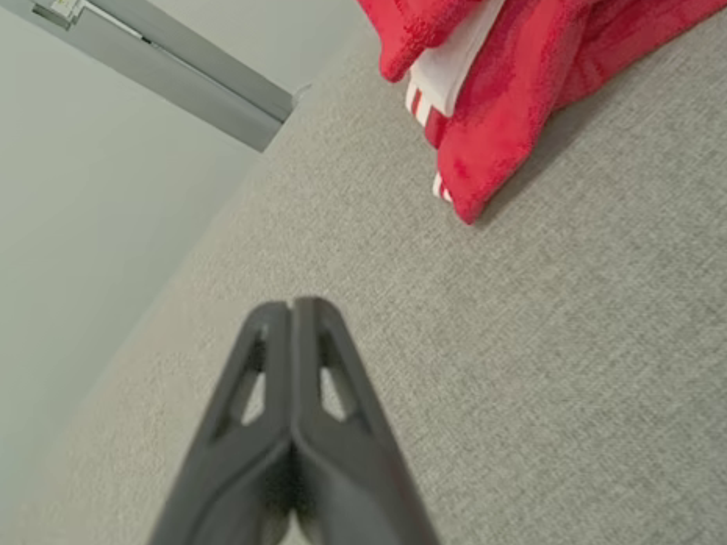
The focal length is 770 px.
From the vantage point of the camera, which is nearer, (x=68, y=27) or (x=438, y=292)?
(x=438, y=292)

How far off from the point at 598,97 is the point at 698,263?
6.5 centimetres

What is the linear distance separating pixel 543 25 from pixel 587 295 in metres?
0.073

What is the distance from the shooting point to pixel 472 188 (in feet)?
0.778

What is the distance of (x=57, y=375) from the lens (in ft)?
2.822

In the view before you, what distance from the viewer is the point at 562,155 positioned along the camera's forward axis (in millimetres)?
231

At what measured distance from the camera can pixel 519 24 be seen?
0.220m

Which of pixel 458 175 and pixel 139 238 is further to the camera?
pixel 139 238

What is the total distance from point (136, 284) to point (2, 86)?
25.5cm

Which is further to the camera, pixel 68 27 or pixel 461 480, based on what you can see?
pixel 68 27

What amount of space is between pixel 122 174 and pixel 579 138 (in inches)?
23.98

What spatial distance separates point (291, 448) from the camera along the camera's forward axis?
0.255ft

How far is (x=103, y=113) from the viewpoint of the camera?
715 mm

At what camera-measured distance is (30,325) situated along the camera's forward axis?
0.817 m

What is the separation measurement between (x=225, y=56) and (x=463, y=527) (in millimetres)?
606

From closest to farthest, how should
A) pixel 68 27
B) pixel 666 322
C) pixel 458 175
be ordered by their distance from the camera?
pixel 666 322 → pixel 458 175 → pixel 68 27

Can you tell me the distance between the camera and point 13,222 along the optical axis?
2.457 feet

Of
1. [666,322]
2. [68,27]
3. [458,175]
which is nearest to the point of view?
[666,322]

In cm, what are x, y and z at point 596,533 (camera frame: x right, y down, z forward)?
(5.2, 5.8, 18.1)

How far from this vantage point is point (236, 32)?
716 millimetres

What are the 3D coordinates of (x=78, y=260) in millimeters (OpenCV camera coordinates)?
(-303, -14, 790)

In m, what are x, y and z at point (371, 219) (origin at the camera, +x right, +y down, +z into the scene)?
(0.003, -0.021, 0.294)
